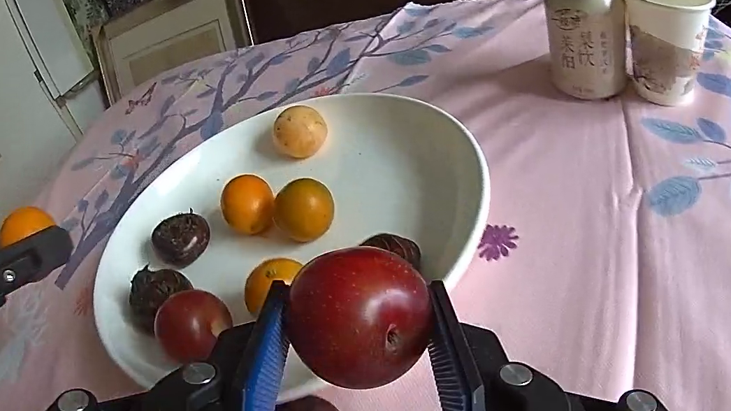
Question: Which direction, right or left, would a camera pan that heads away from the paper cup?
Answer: Left.

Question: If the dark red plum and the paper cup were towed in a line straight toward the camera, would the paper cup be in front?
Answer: No.

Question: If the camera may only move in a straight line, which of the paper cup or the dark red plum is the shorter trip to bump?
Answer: The dark red plum.

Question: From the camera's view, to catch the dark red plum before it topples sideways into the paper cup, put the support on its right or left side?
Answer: Right.

